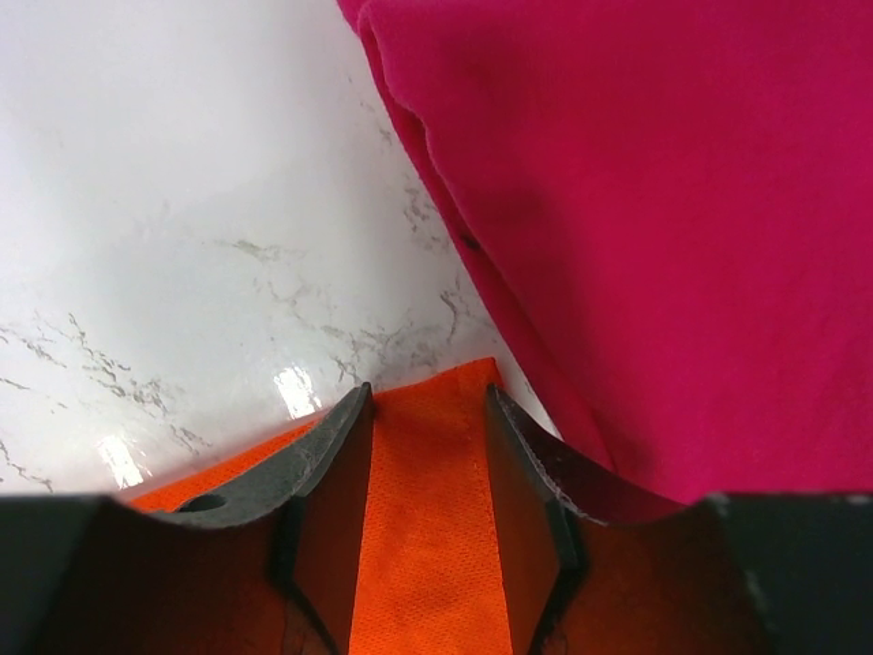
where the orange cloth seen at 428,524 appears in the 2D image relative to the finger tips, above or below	Below.
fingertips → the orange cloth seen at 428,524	3.9 cm.
